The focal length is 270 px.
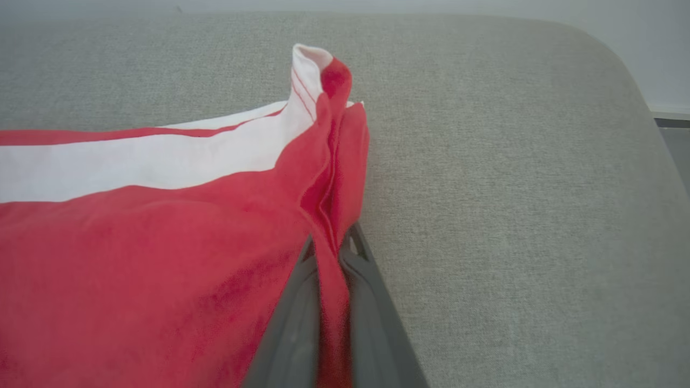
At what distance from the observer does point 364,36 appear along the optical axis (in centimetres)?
23.4

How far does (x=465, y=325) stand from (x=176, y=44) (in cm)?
30.0

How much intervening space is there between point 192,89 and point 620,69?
378 mm

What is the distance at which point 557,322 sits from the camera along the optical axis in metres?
0.146

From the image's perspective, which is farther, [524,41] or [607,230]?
[524,41]

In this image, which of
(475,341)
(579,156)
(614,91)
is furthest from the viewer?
(614,91)

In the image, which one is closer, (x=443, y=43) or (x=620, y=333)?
(x=620, y=333)

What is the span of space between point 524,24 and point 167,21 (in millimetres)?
331

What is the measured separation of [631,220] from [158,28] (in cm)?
40.3

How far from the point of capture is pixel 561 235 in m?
0.166

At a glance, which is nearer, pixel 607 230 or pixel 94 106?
pixel 607 230

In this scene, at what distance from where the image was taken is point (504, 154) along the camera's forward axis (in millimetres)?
186

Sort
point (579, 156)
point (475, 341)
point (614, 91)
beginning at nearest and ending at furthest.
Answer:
point (475, 341) < point (579, 156) < point (614, 91)

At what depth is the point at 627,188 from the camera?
0.184 m

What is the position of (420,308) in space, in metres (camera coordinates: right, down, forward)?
(0.043, 0.065, 0.145)

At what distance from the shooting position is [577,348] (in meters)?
0.142

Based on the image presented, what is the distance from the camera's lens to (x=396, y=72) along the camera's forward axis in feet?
0.702

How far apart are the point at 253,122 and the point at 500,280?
191 millimetres

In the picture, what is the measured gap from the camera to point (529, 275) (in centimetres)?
15.5

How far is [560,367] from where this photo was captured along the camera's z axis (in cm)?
13.8

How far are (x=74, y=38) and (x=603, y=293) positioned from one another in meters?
0.457

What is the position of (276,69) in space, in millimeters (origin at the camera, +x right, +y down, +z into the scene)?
(-53, -96, 212)

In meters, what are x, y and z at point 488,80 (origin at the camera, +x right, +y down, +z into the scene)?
(0.114, -0.090, 0.215)
